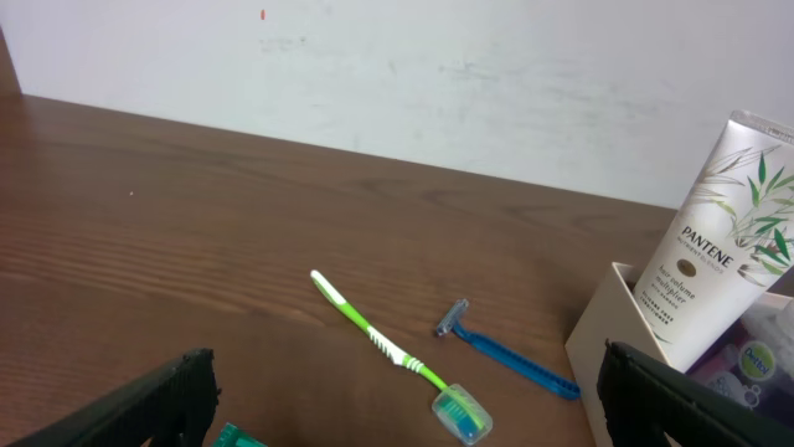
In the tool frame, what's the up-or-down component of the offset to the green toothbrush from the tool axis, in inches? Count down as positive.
6.0
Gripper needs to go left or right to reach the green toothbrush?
right
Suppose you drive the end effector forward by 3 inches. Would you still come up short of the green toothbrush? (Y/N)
Y
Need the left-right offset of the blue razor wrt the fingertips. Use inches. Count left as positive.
-3.4
